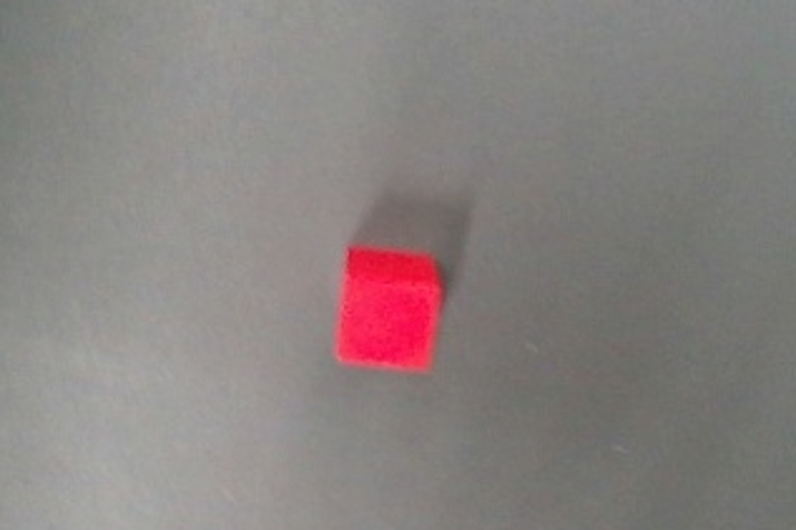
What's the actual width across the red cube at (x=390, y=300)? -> My estimate is 3.5 cm.
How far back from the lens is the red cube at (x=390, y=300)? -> That's 35.7 cm.
